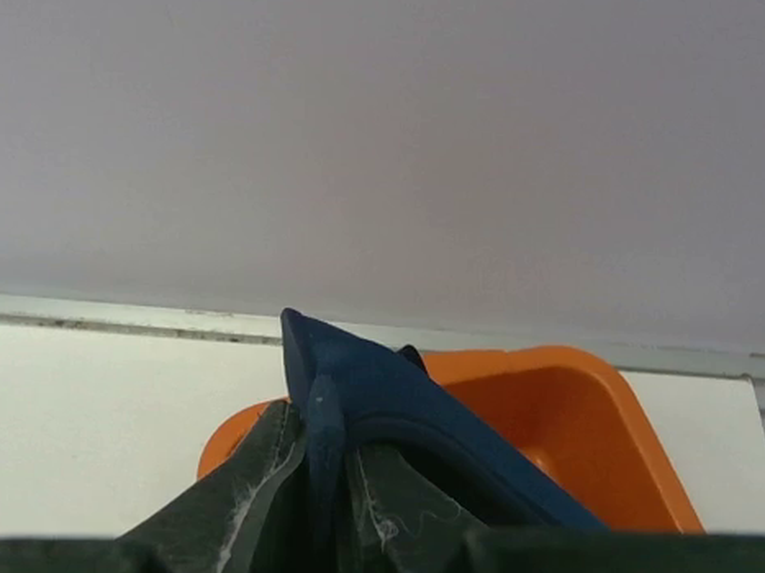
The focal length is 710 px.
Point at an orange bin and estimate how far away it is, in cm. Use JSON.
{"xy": [546, 393], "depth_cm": 49.1}
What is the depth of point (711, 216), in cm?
46.8
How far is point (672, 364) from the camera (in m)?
0.602
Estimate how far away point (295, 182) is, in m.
0.481
